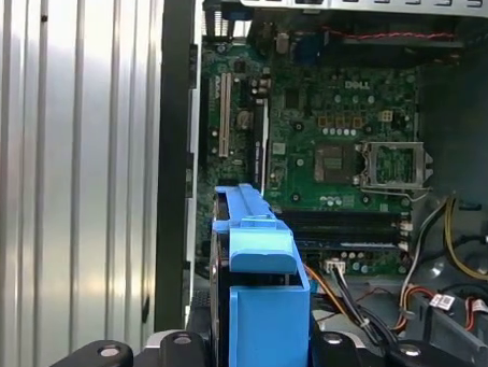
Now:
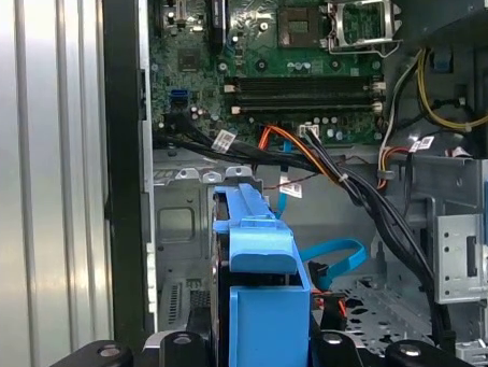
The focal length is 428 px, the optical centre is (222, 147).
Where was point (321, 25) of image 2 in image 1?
[355, 162]
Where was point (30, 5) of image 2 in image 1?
[87, 126]
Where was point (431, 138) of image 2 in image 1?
[452, 298]
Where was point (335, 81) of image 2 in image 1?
[365, 217]
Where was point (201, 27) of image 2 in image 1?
[241, 160]
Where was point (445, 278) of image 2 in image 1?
out of view
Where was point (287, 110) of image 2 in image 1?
[316, 244]
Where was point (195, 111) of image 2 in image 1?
hidden
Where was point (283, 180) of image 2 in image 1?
hidden
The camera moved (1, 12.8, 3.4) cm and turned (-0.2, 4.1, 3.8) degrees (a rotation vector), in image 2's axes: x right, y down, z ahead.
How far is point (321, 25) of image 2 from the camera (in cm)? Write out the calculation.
In image 1: (355, 162)
Lens distortion: small
Corrected for the turn = (355, 162) rotated by (0.2, -4.1, -3.8) degrees = (323, 153)
Parallax in y = 153 − 25 = 128 px
Pixels from centre = 153 − 147 = 6 px
Depth = (focal length × move down − pixels from centre × move ahead) ÷ parallax = (428 × 12.8 − 6 × 3.4) ÷ 128 = (5478.4 − 20.4) ÷ 128 = 5458 ÷ 128 = 42.6 cm
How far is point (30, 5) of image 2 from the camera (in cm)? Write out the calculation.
In image 1: (87, 126)
Lens distortion: small
Corrected for the turn = (87, 126) rotated by (0.2, -4.1, -3.8) degrees = (51, 134)
Parallax in y = 134 − 5 = 129 px
Pixels from centre = 134 − 147 = -13 px
Depth = (focal length × move down − pixels from centre × move ahead) ÷ parallax = (428 × 12.8 − (-13) × 3.4) ÷ 129 = (5478.4 − (-44.2)) ÷ 129 = 5522.6 ÷ 129 = 42.8 cm
